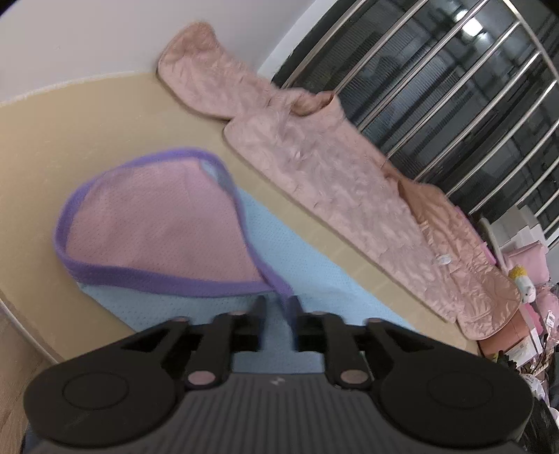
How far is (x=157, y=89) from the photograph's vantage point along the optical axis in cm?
28.9

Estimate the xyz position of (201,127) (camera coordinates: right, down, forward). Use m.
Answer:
(-0.094, -0.134, 0.287)

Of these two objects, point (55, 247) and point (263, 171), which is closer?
point (55, 247)

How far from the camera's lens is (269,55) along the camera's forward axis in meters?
0.734

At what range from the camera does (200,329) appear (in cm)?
8.9

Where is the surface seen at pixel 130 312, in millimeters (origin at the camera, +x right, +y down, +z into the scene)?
(-77, 38, 116)

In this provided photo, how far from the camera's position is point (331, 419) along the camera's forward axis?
0.046 m

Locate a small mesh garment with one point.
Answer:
(154, 231)

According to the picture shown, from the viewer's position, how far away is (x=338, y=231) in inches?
12.39

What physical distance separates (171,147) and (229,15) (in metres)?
0.369

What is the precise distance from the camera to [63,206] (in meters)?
0.122

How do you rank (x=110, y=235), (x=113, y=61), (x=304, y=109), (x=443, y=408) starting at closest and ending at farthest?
(x=443, y=408)
(x=110, y=235)
(x=113, y=61)
(x=304, y=109)

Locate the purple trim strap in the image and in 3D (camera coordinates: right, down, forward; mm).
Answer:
(280, 285), at (0, 33, 185)

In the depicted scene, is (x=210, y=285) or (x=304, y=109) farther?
(x=304, y=109)

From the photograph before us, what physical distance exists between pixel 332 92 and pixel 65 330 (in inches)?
30.48

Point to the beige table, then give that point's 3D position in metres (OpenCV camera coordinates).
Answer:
(105, 122), at (-0.165, -0.110, 0.190)

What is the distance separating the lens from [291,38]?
2.268 feet

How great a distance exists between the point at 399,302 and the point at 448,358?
27.3 centimetres

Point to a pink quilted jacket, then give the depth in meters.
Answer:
(332, 168), 0.458 meters

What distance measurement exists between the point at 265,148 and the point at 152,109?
5.95 inches

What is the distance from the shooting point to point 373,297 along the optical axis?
0.844 feet
